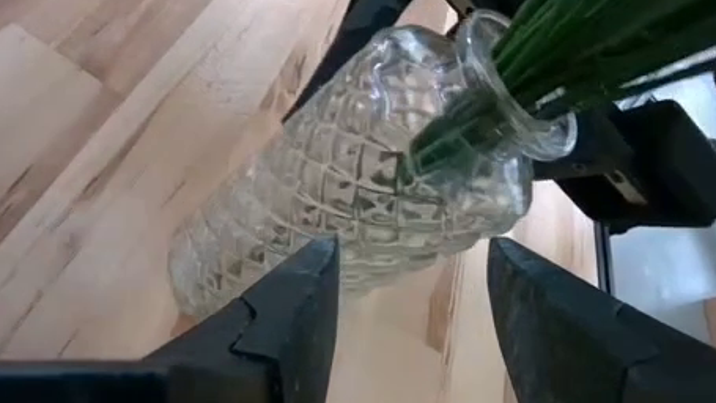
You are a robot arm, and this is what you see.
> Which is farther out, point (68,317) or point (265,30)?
Point (265,30)
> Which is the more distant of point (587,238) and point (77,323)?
Point (587,238)
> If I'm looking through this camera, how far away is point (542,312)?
80 millimeters
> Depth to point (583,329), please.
68 millimeters
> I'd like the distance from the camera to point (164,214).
188 millimeters
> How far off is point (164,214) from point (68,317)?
46 millimeters
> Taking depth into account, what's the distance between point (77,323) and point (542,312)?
139 millimeters
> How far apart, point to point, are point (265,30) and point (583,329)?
231 millimeters
